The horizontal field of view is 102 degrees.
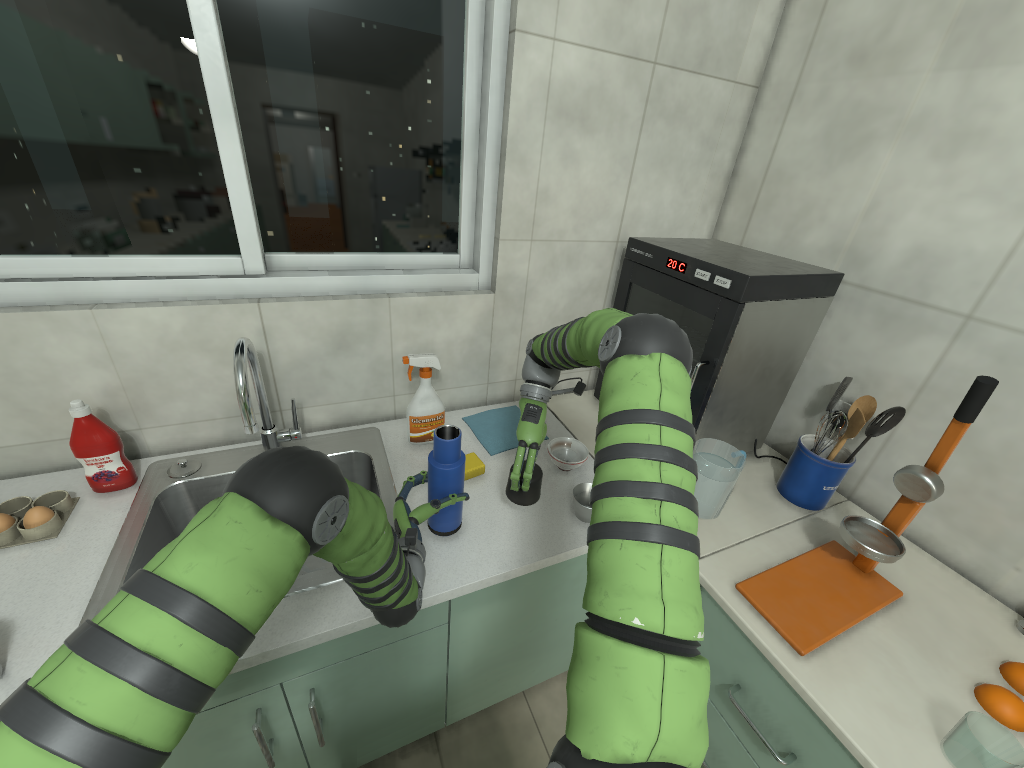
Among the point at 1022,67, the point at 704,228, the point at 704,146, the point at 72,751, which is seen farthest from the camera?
the point at 704,228

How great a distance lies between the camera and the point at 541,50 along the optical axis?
3.155 feet

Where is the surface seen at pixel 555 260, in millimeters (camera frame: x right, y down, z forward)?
(130, -369, 1241)

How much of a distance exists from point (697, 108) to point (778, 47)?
0.276 m

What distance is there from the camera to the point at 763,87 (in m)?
1.227

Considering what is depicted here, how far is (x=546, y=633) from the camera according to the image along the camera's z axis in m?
1.136

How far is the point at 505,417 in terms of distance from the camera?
52.27 inches

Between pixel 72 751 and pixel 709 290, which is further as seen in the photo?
pixel 709 290

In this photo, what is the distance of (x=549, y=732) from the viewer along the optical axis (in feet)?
4.258

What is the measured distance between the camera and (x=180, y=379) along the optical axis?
3.233 feet

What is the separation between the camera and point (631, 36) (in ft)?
3.367

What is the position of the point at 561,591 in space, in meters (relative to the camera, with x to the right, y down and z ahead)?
(0.126, 0.528, 1.058)

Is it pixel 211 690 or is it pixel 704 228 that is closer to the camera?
pixel 211 690

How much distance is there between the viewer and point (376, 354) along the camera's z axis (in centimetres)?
115.4

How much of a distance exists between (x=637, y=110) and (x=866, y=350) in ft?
2.860

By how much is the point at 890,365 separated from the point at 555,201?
94.7cm

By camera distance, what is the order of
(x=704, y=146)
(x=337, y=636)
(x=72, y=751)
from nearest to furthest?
(x=72, y=751) < (x=337, y=636) < (x=704, y=146)

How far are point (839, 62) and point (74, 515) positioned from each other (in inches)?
81.03

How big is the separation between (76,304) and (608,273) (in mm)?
1325

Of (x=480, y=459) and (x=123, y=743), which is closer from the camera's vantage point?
(x=123, y=743)

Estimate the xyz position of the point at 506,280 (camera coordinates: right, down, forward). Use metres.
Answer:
(-0.016, -0.300, 1.207)

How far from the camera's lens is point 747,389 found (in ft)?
3.627

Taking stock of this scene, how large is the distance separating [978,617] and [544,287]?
123.2cm
